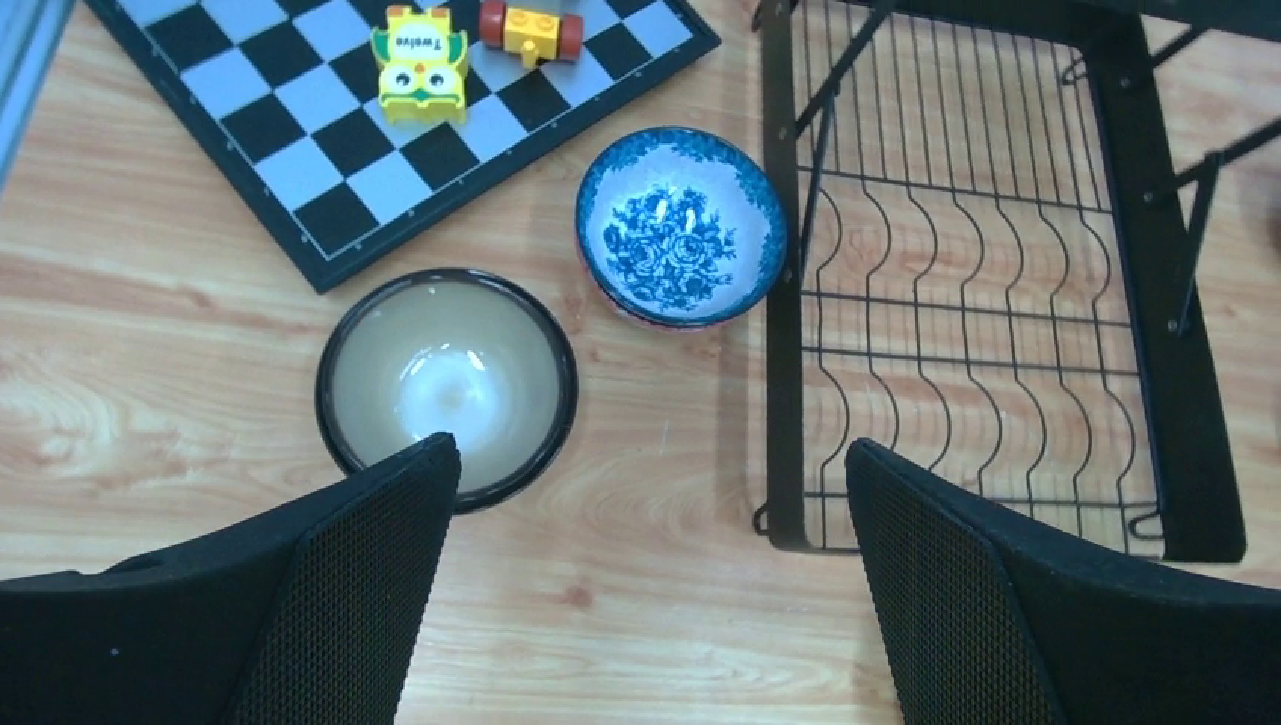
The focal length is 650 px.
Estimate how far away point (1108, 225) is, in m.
0.494
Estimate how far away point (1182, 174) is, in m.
0.433
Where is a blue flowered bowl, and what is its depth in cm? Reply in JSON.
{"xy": [682, 227], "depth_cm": 40.7}
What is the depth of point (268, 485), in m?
0.351
